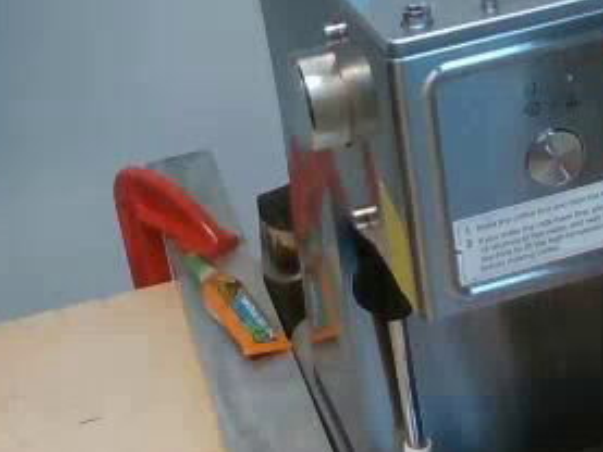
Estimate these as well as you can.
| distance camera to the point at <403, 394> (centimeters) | 57.4 |
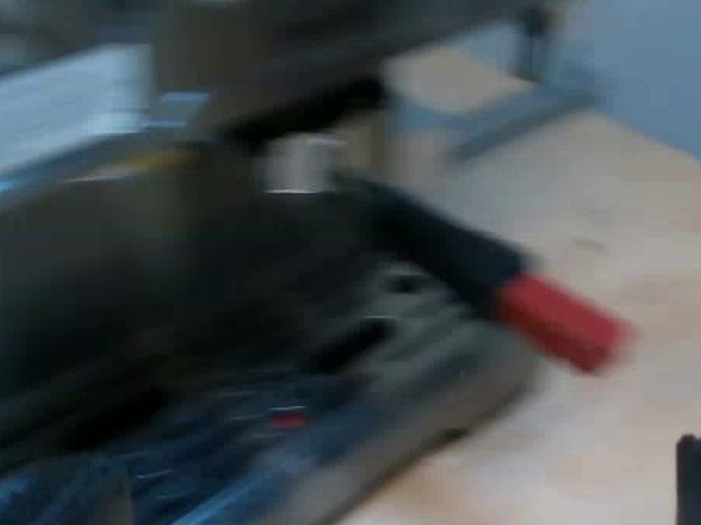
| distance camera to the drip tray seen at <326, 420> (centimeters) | 42.7 |
